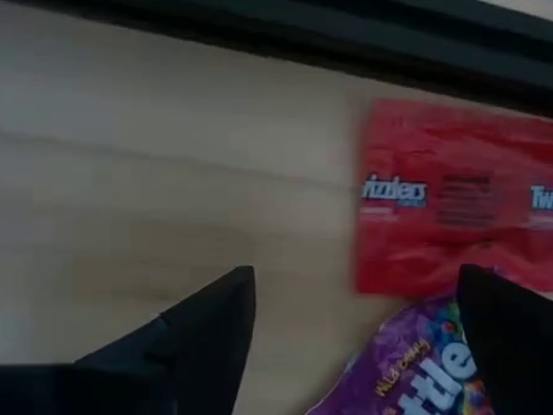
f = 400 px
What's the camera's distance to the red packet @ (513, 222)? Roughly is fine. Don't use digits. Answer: twelve centimetres
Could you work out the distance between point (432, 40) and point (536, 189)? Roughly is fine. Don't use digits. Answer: six centimetres
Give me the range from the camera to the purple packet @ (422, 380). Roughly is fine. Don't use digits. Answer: eleven centimetres
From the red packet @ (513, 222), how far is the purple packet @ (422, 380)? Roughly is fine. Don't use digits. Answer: six centimetres
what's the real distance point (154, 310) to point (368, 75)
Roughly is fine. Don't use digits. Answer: nine centimetres
